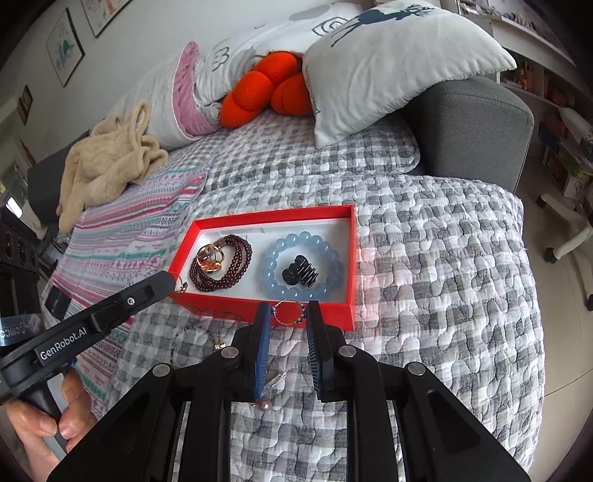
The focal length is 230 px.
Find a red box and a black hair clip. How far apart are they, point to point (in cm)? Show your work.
Red box: at (351, 254), depth ≈ 16.0 cm
Black hair clip: at (300, 274), depth ≈ 17.1 cm
Offset across the image ≈ 4.0 cm
Depth offset = 17.1 − 16.0 = 1.1 cm
Distance = √(offset across the image² + depth offset²) = √(4.0² + 1.1²) = 4.1 cm
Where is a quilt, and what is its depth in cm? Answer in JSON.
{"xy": [426, 296], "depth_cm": 17.6}
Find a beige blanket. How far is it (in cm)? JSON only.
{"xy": [108, 163], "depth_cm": 72.4}
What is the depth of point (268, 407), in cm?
15.8
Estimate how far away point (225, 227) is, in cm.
24.6
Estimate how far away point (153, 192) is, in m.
0.583
